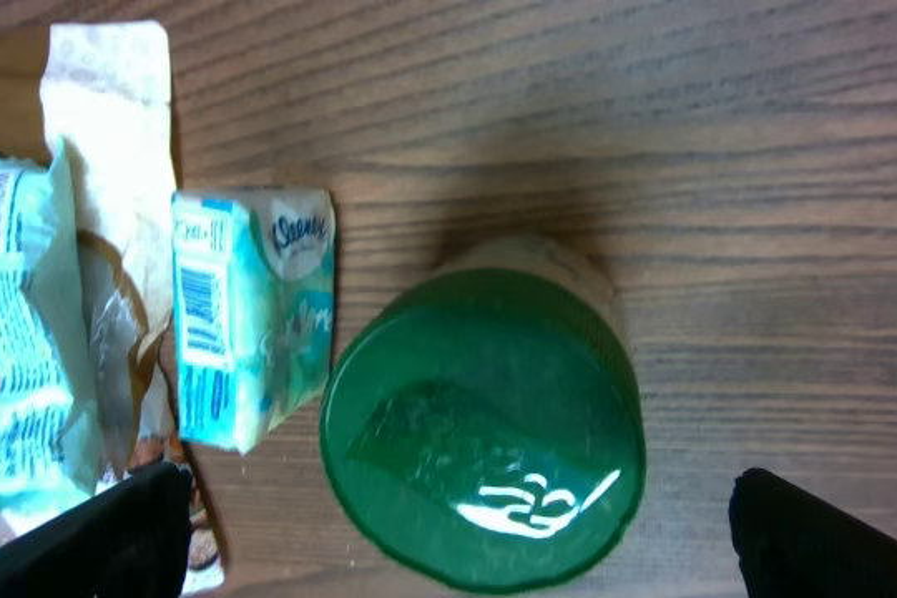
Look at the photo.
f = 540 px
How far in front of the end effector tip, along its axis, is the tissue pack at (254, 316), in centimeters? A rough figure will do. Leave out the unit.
6

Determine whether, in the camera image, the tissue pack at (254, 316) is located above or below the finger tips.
above

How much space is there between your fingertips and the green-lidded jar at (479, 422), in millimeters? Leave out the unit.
14

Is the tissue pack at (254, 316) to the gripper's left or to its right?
left

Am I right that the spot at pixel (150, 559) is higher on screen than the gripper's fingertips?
no

